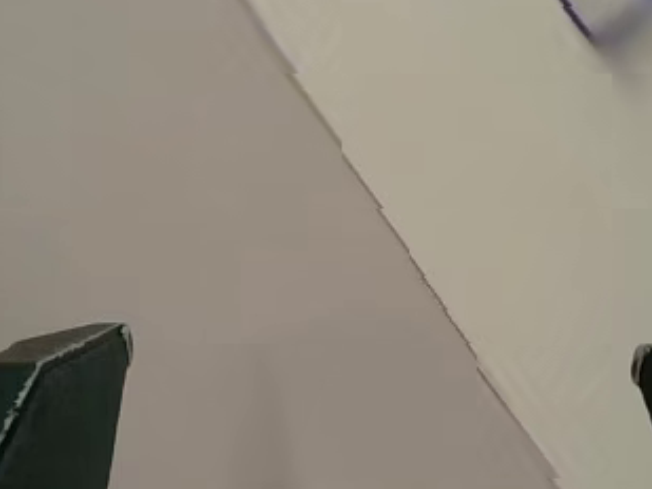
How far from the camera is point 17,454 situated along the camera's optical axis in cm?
6.5

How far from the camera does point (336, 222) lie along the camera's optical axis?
0.262 metres

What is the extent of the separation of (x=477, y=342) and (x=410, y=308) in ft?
0.102

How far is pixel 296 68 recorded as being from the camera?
281 mm

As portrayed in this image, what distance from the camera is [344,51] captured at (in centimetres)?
30.3

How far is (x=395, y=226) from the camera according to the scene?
0.919ft

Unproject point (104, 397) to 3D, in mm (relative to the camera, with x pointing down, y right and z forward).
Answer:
(17, -25, 93)

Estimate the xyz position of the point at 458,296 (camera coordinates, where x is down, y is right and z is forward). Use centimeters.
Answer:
(1.8, 4.6, 28.7)

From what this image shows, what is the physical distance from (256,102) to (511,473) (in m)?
0.143

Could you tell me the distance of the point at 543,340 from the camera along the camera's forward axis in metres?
0.306

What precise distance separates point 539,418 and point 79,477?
0.231 meters

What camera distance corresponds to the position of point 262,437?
204 millimetres

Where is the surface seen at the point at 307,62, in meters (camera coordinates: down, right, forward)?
(-0.061, -0.006, 0.287)

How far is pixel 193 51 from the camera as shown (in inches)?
9.94

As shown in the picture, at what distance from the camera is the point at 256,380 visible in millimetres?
211

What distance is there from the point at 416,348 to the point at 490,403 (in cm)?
3.4
